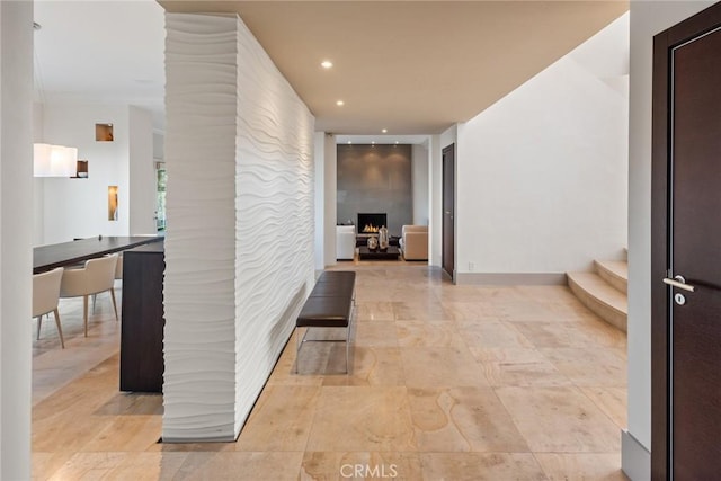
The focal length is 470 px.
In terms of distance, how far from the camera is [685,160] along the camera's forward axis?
183 centimetres

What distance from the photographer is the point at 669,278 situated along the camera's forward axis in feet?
6.34

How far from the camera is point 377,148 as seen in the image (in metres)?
14.3

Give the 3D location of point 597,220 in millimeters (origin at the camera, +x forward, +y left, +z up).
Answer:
(7359, -3708, 317)

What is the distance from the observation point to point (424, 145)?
14.0 meters

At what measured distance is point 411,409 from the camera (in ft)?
10.1

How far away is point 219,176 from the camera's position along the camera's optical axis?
267 centimetres

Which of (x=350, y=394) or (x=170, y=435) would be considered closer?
(x=170, y=435)

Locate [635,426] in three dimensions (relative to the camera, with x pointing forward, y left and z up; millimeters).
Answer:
(2236, -1309, -883)

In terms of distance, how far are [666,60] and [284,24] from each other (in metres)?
2.11

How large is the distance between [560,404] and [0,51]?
3353 millimetres

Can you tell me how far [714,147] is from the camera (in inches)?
66.1

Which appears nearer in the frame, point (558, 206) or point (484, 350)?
point (484, 350)

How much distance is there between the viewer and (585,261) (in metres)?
7.39

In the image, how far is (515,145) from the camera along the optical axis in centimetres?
745

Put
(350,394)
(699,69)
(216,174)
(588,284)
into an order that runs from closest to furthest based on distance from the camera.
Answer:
(699,69)
(216,174)
(350,394)
(588,284)

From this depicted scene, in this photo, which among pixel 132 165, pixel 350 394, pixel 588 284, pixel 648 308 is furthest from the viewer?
pixel 132 165

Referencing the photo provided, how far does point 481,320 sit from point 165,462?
3.78 meters

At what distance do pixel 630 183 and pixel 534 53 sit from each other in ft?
5.97

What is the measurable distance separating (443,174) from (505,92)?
12.8 ft

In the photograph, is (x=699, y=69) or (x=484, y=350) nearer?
(x=699, y=69)

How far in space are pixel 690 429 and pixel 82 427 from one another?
3157 millimetres

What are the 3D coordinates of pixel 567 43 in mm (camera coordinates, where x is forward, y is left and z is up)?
(3381, -1485, 1416)
